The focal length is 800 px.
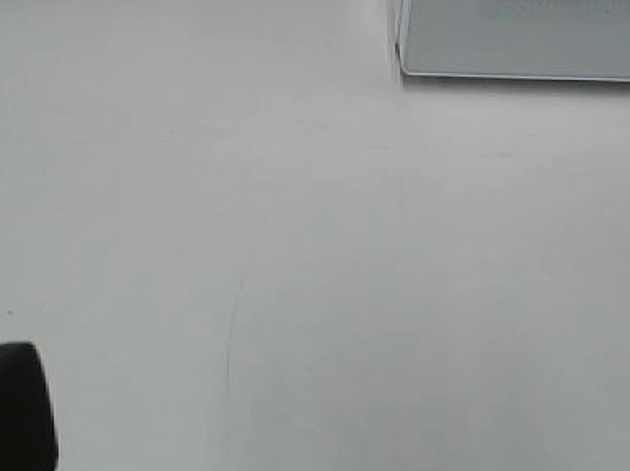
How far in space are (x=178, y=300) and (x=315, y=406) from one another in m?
0.094

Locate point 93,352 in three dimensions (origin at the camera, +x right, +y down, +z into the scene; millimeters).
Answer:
(-108, 58, 406)

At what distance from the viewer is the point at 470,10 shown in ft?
1.561

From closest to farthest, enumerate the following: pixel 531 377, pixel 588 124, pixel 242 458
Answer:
pixel 242 458
pixel 531 377
pixel 588 124

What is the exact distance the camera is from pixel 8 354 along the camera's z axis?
0.367 feet

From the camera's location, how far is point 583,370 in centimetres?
40.1

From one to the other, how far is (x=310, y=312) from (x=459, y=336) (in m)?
0.078

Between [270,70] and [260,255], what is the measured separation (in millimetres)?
155

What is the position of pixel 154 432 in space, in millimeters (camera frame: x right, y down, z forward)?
(-74, 91, 380)

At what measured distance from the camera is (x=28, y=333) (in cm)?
41.3

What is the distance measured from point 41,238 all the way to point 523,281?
26.3 cm

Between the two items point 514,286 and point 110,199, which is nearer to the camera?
point 514,286

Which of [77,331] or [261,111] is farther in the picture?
[261,111]

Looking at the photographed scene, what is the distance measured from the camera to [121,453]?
0.374 meters

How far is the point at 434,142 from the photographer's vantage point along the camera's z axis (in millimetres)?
500

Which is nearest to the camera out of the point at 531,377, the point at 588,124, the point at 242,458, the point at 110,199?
the point at 242,458

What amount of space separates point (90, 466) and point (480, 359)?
19.1 centimetres

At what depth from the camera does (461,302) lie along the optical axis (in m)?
0.426

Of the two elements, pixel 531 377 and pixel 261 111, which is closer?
pixel 531 377

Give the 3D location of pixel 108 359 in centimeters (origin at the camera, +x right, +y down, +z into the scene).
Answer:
(-10.1, 6.1, 40.4)

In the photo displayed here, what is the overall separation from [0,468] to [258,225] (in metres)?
0.352

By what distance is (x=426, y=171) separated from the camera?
48.4 cm

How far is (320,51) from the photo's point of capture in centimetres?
55.5
